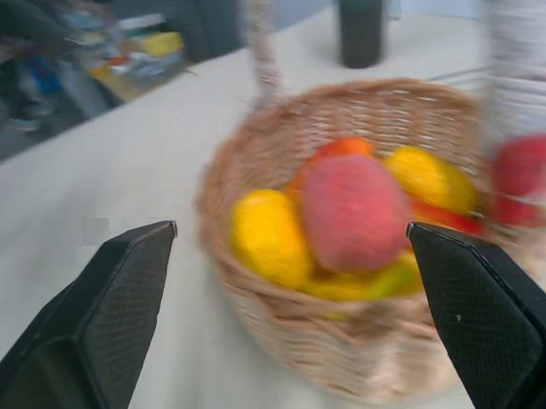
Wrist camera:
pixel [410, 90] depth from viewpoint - 26 cm
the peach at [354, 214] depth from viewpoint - 17 cm
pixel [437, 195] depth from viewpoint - 22 cm
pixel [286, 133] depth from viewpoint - 27 cm
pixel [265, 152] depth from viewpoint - 26 cm
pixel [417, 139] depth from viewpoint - 28 cm
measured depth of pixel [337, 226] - 17 cm
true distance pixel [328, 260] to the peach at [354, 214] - 3 cm
